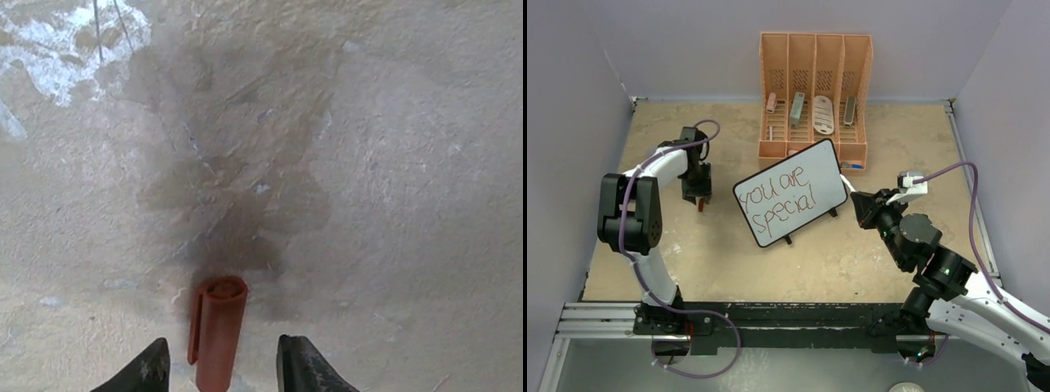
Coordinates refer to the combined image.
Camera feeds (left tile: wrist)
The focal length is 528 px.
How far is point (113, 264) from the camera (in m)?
0.147
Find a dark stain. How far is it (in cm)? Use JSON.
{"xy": [238, 144], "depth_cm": 12.5}
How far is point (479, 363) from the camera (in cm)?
16.9
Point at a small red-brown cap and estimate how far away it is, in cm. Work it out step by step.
Location: (220, 315)
Endpoints: (191, 329), (238, 339)
Size in the image = sqrt((238 - 191)^2 + (339 - 329)^2) = 48 px
True size ≈ 1.4 cm
Distance from the camera = focal length * true size / size in the image = 528 * 1.4 / 48 = 15.4 cm
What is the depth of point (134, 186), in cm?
13.2
